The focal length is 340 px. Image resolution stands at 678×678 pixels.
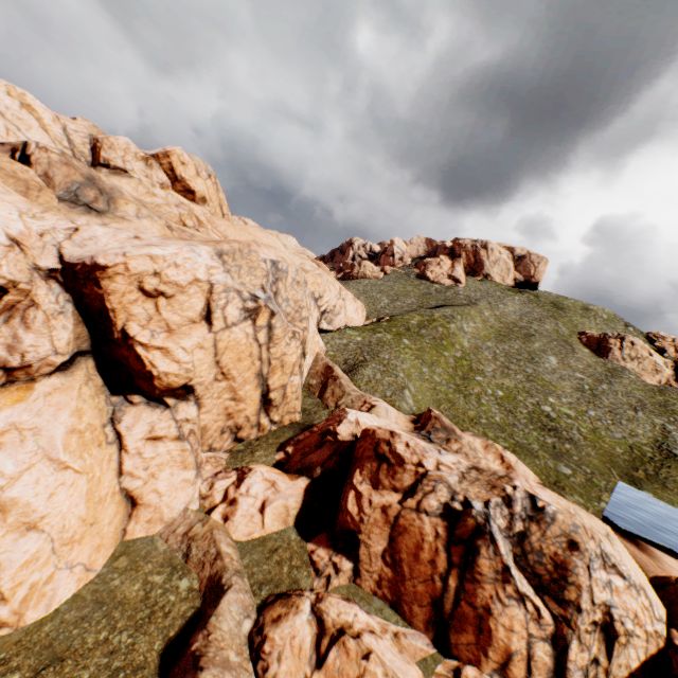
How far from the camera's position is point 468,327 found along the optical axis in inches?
2394

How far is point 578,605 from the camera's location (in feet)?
50.9

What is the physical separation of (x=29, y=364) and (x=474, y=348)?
53.9 m

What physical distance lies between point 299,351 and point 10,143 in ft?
88.1

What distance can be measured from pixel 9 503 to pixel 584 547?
2632 centimetres

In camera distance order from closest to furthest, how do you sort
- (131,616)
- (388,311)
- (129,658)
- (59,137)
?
(129,658), (131,616), (59,137), (388,311)

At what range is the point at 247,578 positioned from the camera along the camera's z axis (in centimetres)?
1703

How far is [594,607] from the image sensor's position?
15.6m

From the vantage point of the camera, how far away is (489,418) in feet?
133

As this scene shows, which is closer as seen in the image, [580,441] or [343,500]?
[343,500]

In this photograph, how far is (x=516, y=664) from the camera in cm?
1454

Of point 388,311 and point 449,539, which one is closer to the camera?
point 449,539

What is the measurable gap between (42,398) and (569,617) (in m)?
27.1

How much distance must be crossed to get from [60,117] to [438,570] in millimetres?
52868

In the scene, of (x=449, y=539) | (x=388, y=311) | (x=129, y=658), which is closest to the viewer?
(x=129, y=658)

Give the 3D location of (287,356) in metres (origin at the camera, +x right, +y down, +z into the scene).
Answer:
(-4.35, 1.48, 28.69)

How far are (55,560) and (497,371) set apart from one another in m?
52.5

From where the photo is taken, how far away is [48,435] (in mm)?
16297

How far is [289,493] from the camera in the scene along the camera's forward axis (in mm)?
22297

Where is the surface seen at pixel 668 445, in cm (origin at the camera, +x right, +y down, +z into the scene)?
(3763, 1214, 3866)

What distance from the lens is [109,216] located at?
26016 millimetres

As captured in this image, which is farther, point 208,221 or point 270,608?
point 208,221

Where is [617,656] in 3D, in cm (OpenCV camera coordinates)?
(1259, 1437, 1535)
